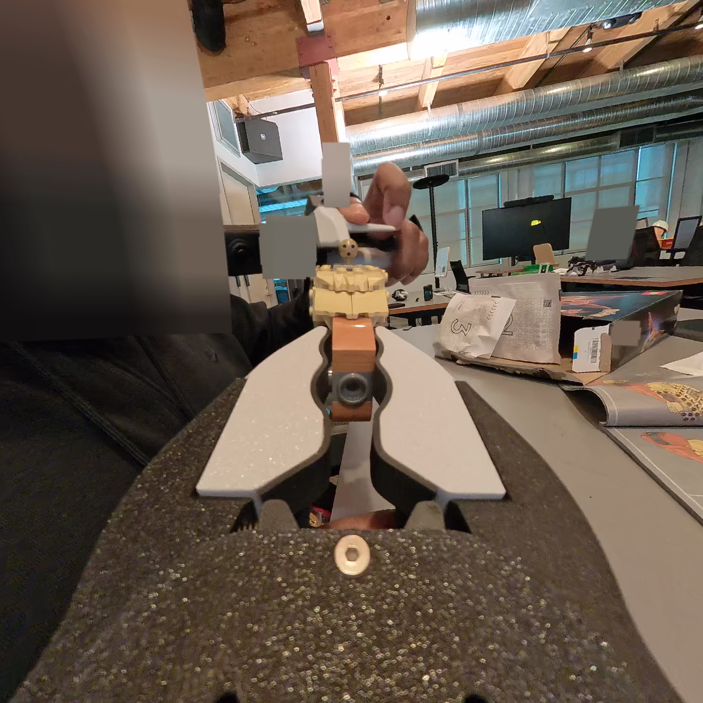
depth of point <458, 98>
Looks like 456.8 cm.

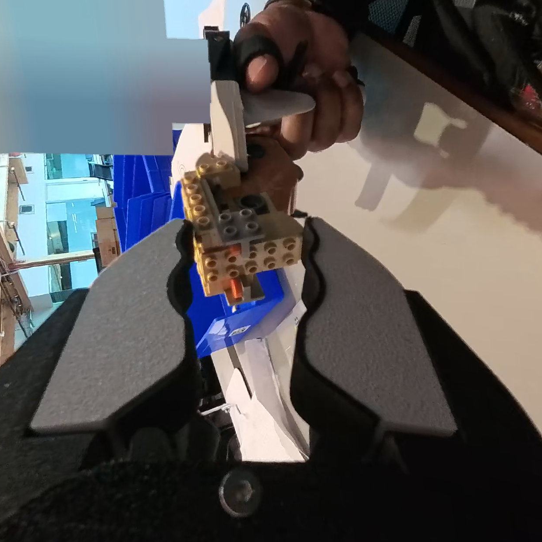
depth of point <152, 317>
Looks like 8.1 cm.

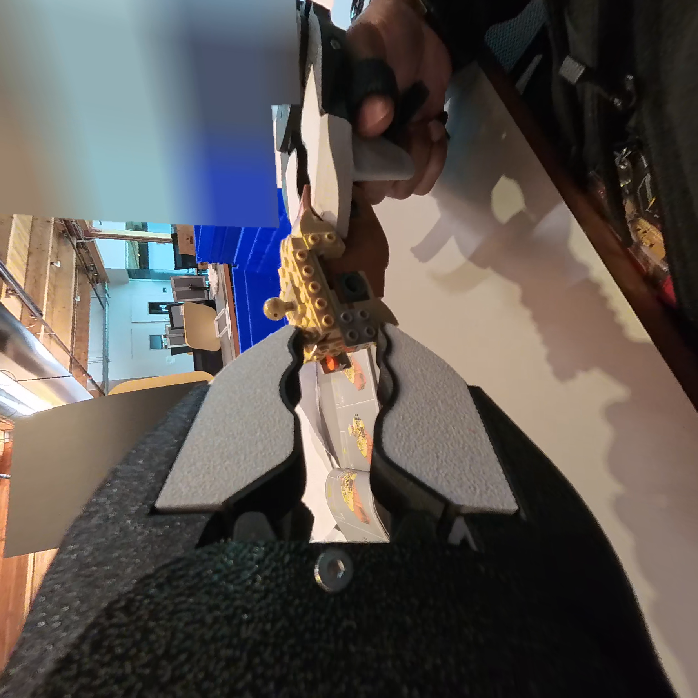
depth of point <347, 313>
Looks like 13.4 cm.

